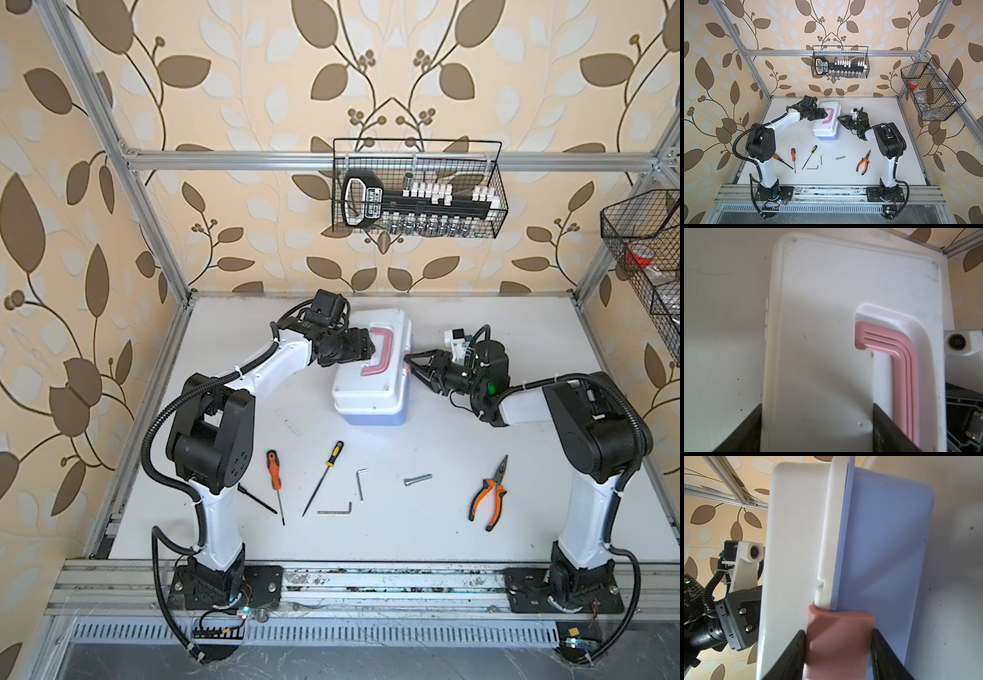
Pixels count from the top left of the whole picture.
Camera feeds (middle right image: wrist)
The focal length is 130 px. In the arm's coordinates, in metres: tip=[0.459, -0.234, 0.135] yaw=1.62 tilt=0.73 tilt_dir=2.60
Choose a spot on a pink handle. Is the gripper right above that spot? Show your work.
Pink handle: pixel (906, 364)
Where the gripper would land: (783, 382)
Gap right in the picture ≈ 0.066 m
Gap up in the picture ≈ 0.033 m
Picture right, in the arm's axes = (cos(yaw), sin(yaw)) = (cos(1.62), sin(1.62)) = (-0.049, 0.999)
Picture up, in the arm's axes = (-sin(yaw), cos(yaw)) = (-0.999, -0.049)
Move = gap right * picture right + gap up * picture up = 0.066 * (-0.049, 0.999) + 0.033 * (-0.999, -0.049) = (-0.036, 0.064) m
Target = tip + move = (0.459, -0.234) + (-0.036, 0.064) = (0.423, -0.170) m
Distance to move = sqrt((-0.036)^2 + 0.064^2) = 0.073 m
Lined up (within 0.02 m)? 0.073 >= 0.02, so no
